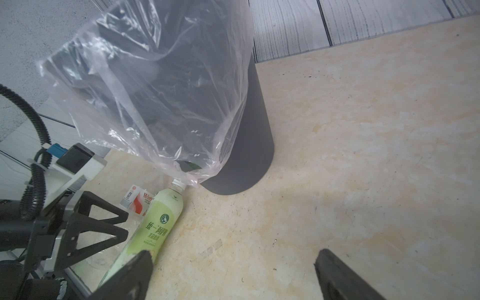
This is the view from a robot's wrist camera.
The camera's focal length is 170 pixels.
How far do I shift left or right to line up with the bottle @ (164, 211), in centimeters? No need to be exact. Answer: Left by 14 cm
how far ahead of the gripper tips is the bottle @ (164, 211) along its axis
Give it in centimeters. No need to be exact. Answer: ~17 cm
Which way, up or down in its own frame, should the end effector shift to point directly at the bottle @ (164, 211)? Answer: Down
